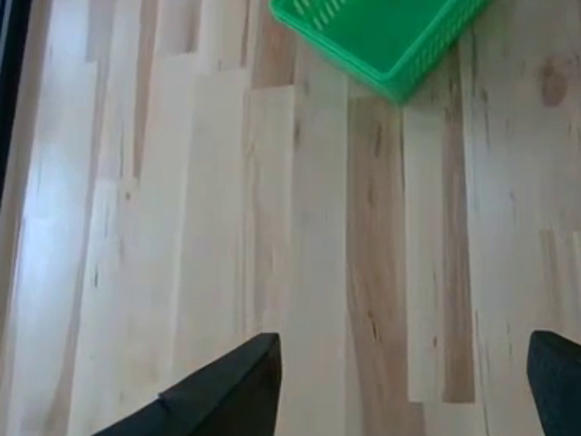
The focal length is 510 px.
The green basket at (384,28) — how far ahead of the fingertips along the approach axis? 0.346 m
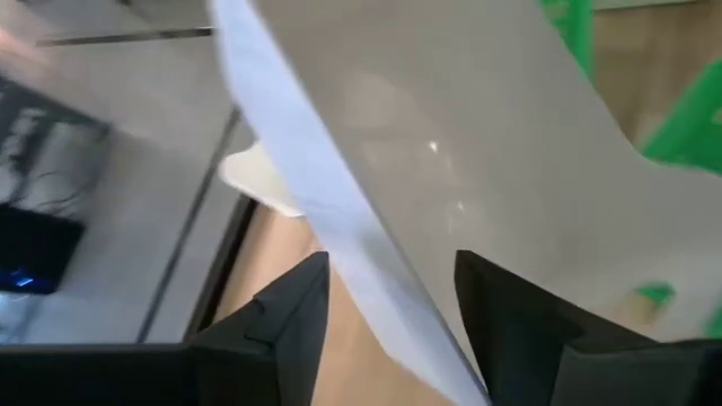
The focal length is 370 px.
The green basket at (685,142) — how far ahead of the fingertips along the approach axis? 0.169 m
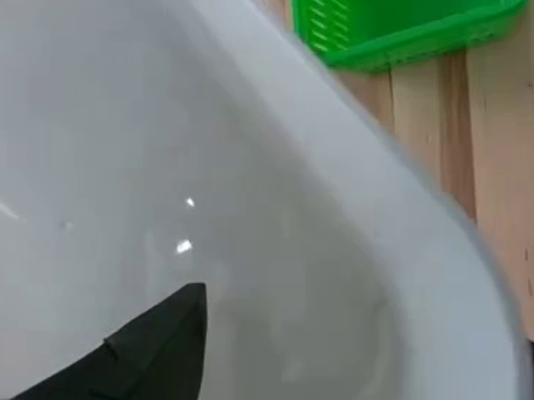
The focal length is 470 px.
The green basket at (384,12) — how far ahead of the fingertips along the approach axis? 0.229 m
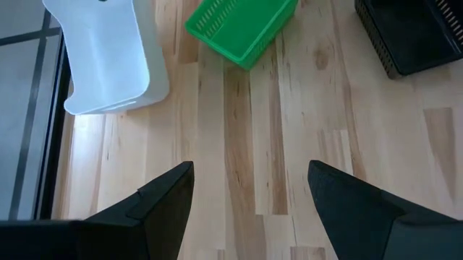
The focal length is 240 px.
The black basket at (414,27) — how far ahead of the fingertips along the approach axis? 0.261 m
